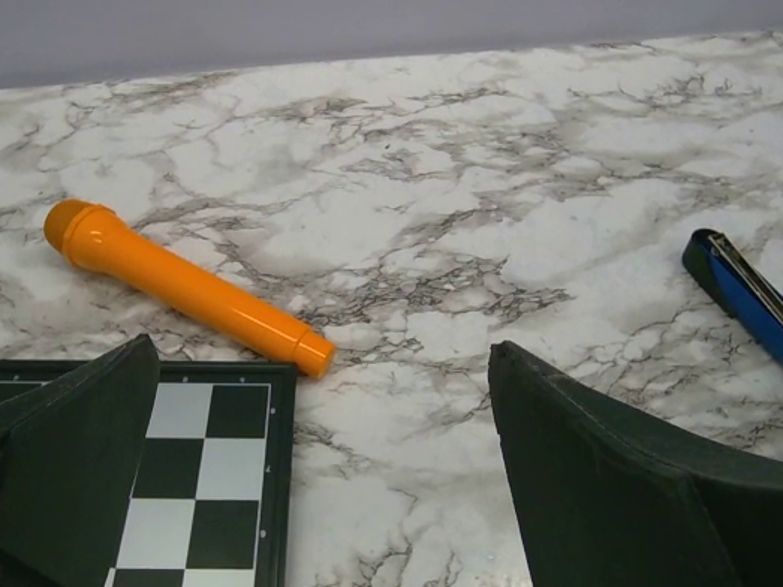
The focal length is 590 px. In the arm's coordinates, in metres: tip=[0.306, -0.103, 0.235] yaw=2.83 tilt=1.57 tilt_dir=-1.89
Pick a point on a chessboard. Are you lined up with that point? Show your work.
Chessboard: at (207, 470)
Spot straight below the gripper: (328, 575)
Gap right in the image: about -0.068 m
Gap up in the image: about 0.049 m
Image right, in the arm's axes = (cos(yaw), sin(yaw)) = (cos(2.83), sin(2.83)) = (-0.952, 0.307)
Image up, in the arm's axes = (-sin(yaw), cos(yaw)) = (-0.307, -0.952)
Move = gap right * image right + gap up * image up = -0.068 * (-0.952, 0.307) + 0.049 * (-0.307, -0.952) = (0.050, -0.068) m
New position = tip + move = (0.306, -0.103) + (0.050, -0.068) = (0.356, -0.171) m
Distance to move = sqrt(0.050^2 + (-0.068)^2) = 0.084 m
Lined up (within 0.02 m)? 0.084 >= 0.02, so no
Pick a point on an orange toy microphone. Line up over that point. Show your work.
Orange toy microphone: at (184, 291)
Spot straight below the gripper: (328, 575)
Gap right in the image: about -0.099 m
Gap up in the image: about 0.170 m
Image right, in the arm's axes = (cos(yaw), sin(yaw)) = (cos(2.83), sin(2.83)) = (-0.952, 0.307)
Image up, in the arm's axes = (-sin(yaw), cos(yaw)) = (-0.307, -0.952)
Move = gap right * image right + gap up * image up = -0.099 * (-0.952, 0.307) + 0.170 * (-0.307, -0.952) = (0.042, -0.192) m
New position = tip + move = (0.306, -0.103) + (0.042, -0.192) = (0.348, -0.295) m
Distance to move = sqrt(0.042^2 + (-0.192)^2) = 0.197 m
Lined up already (within 0.02 m)? 0.197 >= 0.02, so no
